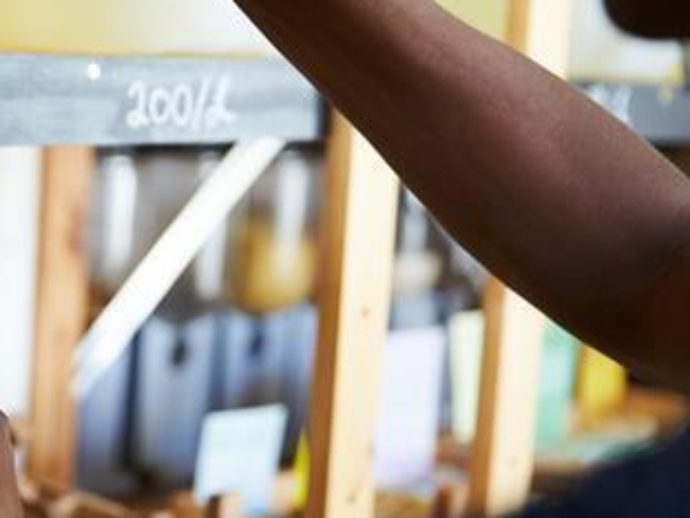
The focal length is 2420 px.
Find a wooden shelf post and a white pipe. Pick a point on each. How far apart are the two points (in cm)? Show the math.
Wooden shelf post: pixel (58, 311), depth ~ 203.6 cm
White pipe: pixel (169, 260), depth ~ 164.3 cm
Offset across the image ~ 10.7 cm
Depth offset = 203.6 - 164.3 = 39.3 cm
Straight-line distance = sqrt(offset across the image**2 + depth offset**2) = sqrt(10.7**2 + 39.3**2) = 40.7 cm
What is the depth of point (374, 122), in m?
1.394
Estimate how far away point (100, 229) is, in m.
2.294
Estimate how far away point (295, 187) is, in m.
2.436
